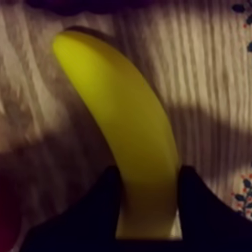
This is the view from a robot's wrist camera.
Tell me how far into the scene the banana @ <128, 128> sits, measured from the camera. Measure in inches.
4.6 in
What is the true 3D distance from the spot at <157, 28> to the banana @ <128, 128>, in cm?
5.3 cm
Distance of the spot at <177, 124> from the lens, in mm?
138 mm
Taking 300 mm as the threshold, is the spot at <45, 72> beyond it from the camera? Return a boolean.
False
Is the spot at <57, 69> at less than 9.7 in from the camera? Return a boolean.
True
